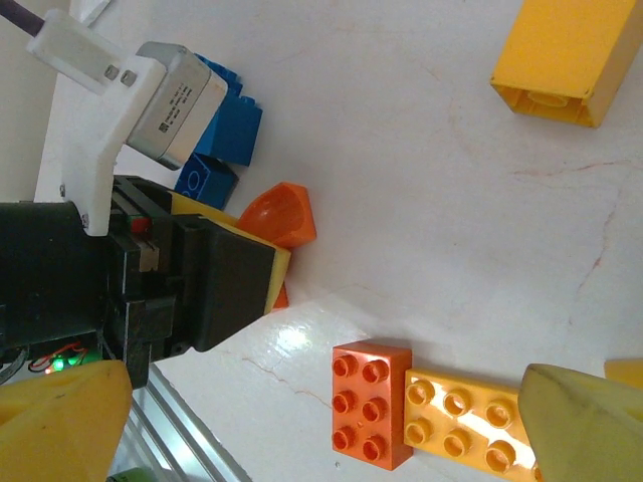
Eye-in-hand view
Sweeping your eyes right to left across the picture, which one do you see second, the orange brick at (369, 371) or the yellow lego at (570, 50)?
the orange brick

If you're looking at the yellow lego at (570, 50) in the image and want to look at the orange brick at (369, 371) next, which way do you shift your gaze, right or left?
left

